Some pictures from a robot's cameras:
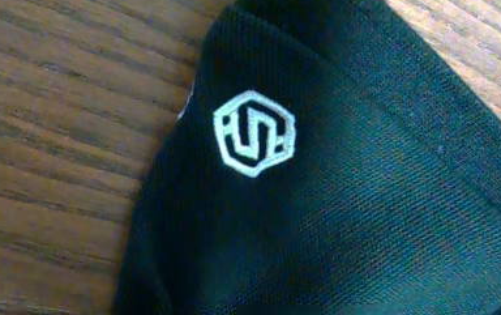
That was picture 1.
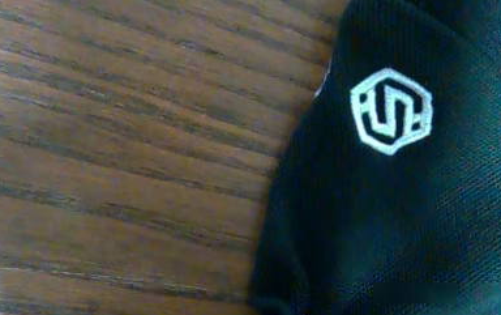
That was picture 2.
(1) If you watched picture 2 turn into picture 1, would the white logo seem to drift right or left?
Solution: left
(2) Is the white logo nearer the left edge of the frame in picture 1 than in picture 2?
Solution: yes
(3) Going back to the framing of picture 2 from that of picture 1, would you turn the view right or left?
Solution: left
